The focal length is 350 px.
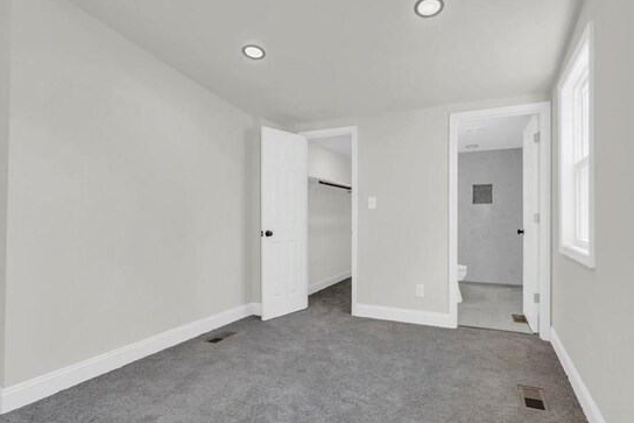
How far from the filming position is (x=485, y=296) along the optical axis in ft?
14.8

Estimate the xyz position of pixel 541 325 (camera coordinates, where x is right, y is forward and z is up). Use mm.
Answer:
(1940, 2889, -989)

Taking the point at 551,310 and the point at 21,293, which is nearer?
the point at 21,293

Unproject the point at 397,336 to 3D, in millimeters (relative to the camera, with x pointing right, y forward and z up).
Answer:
(711, 2973, -1094)

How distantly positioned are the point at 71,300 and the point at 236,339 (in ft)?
4.09

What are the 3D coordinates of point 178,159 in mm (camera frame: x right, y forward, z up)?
(-1134, 2943, 427)

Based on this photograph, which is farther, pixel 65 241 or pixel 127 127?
pixel 127 127

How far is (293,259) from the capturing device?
12.6 feet

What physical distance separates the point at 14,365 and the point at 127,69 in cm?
196

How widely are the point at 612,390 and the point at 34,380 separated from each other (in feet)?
9.42

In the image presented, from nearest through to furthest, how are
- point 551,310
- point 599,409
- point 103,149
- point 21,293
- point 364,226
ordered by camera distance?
point 599,409
point 21,293
point 103,149
point 551,310
point 364,226

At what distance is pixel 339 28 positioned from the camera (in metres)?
2.31

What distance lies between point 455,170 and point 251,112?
2163mm

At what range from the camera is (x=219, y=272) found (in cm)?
333

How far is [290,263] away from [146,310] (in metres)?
1.55

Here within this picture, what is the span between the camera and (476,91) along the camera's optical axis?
3003 millimetres

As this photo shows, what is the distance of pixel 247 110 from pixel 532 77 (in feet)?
8.53

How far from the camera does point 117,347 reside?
7.90 feet

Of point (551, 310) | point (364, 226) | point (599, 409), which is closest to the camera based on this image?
point (599, 409)

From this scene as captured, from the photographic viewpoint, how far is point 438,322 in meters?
3.24

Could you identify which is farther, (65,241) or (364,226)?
(364,226)

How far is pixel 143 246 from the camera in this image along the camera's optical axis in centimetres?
262

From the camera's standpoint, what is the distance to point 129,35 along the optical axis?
2507 millimetres
